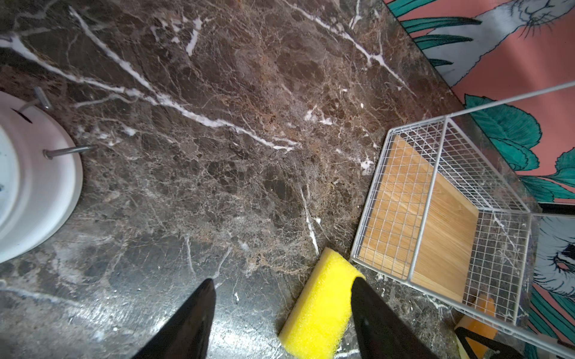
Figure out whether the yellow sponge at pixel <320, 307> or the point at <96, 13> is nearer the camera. The point at <96, 13>.
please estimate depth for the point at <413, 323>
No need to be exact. 342 millimetres.
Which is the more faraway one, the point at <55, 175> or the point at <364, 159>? The point at <364, 159>.
